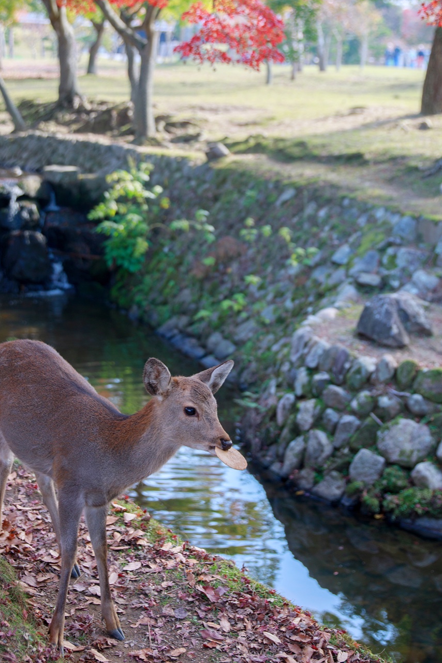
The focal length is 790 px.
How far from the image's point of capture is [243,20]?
11.6m

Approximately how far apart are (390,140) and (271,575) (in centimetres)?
1315

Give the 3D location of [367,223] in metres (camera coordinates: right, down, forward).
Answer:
(2.64, -1.95, 14.22)

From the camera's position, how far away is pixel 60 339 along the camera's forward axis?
15.6 metres

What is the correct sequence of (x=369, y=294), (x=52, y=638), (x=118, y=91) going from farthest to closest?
(x=118, y=91) → (x=369, y=294) → (x=52, y=638)

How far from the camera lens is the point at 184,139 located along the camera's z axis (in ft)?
74.8

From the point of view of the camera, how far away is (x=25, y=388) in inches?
220

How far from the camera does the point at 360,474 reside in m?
9.93

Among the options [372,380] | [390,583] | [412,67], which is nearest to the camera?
[390,583]

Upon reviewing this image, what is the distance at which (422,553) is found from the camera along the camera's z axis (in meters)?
9.00

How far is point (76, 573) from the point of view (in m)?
6.13

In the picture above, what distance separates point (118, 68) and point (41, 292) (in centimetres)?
3644

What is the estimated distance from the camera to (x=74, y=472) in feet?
17.0

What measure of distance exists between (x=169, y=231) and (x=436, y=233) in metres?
7.42

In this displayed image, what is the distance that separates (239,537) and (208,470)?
5.93 feet

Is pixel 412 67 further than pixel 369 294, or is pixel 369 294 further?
pixel 412 67

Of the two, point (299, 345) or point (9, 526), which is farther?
point (299, 345)

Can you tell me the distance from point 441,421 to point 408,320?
71.2 inches

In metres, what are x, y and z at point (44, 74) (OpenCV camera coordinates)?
(-10.81, -15.67, 46.59)

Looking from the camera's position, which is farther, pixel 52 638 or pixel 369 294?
pixel 369 294

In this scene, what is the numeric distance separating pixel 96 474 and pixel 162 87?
33.8 meters

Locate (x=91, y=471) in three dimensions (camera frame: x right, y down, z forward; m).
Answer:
(-0.84, 0.90, 5.16)

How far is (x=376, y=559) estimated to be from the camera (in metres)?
8.85
